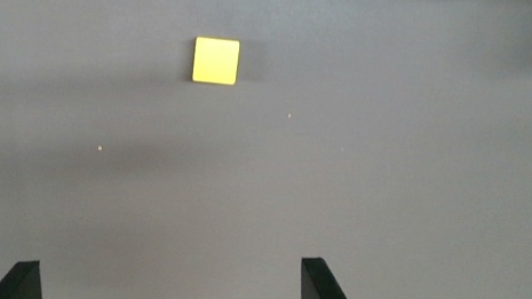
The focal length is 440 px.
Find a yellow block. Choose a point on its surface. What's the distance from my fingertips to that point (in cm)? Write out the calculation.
Where the fingertips would meet: pixel (171, 267), depth ≈ 16.4 cm
Yellow block: pixel (216, 55), depth ≈ 50.5 cm
Forward = object depth − fingertip depth = 50.5 − 16.4 = 34.1 cm
Right of the fingertips ≈ 2.9 cm
Down from the fingertips ≈ -11.7 cm
Distance = √(forward² + right² + down²) = √(34.1² + 2.9² + (-11.7)²) = 36.2 cm
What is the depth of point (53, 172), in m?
0.581
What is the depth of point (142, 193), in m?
0.583
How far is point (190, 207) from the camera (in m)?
0.585
